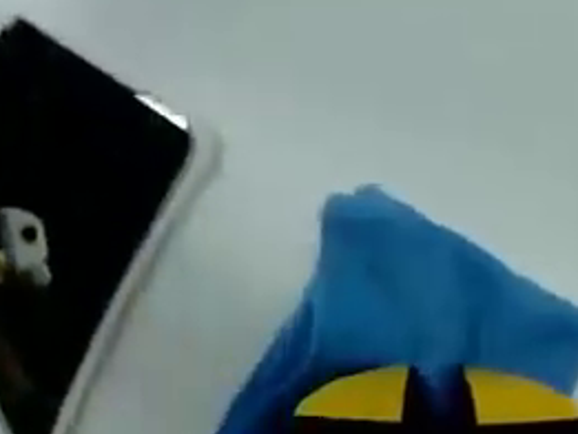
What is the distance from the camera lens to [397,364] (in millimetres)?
115

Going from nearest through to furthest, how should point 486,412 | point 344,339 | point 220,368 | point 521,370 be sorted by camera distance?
point 486,412, point 521,370, point 344,339, point 220,368

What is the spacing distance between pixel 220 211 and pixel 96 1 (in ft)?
0.567

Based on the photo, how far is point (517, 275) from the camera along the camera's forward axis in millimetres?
114

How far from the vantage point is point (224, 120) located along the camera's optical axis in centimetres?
17.6

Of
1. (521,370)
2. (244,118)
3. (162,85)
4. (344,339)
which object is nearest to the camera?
(521,370)

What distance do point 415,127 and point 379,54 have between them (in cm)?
3.5

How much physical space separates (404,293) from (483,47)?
96mm

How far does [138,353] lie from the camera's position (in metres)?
0.158

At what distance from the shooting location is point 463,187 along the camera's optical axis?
138mm

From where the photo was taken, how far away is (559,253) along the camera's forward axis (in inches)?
4.80

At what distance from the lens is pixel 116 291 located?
6.41 inches

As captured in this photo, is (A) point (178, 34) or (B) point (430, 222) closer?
(B) point (430, 222)

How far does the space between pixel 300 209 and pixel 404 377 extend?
2.72 inches

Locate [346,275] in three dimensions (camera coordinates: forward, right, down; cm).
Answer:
(13.1, 1.6, 1.7)

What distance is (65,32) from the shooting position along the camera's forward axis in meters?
0.241

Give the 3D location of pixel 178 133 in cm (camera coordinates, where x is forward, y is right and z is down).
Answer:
(17.6, -4.4, -3.1)

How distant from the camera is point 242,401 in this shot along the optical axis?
138mm

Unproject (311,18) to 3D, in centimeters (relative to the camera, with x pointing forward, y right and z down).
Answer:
(18.0, 0.6, -8.1)

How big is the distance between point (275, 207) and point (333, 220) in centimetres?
2.5

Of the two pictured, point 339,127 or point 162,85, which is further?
point 162,85

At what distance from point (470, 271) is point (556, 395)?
4.2 centimetres

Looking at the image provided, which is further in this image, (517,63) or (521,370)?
(517,63)
